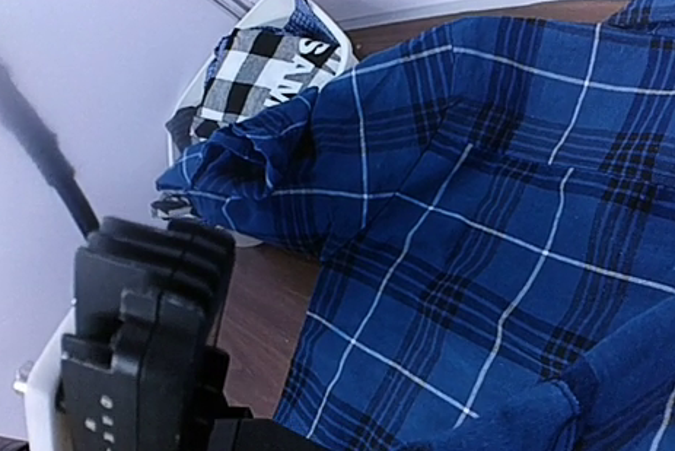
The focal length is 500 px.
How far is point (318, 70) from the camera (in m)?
0.509
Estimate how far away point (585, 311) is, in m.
0.281
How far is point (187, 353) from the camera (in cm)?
6.7
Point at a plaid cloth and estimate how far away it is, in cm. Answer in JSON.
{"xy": [570, 225], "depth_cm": 31.1}
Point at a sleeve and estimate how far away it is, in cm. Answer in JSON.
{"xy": [299, 177], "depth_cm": 39.8}
